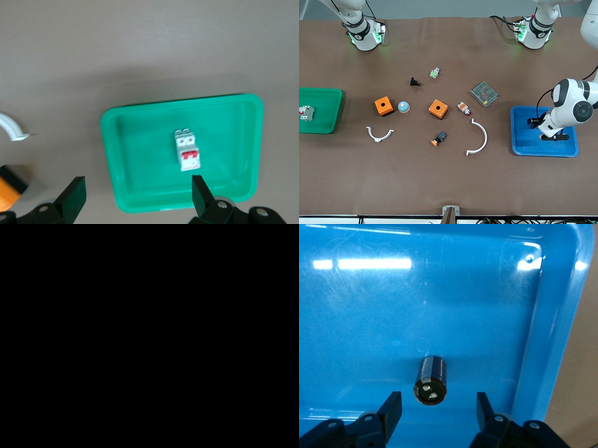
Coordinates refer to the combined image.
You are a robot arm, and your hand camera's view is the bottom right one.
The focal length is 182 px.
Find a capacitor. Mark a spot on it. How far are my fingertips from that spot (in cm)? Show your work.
Where the fingertips would meet: pixel (438, 406), depth: about 16.4 cm
Capacitor: pixel (431, 380), depth: about 16.1 cm
Ahead = object depth - fingertip depth = 16.1 - 16.4 = -0.3 cm
Right of the fingertips: about -0.7 cm
Down from the fingertips: about -2.4 cm
Distance = sqrt(ahead^2 + right^2 + down^2) = sqrt((-0.3)^2 + (-0.7)^2 + (-2.4)^2) = 2.5 cm
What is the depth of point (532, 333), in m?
0.191
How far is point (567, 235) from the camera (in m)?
0.146
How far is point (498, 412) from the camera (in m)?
0.223
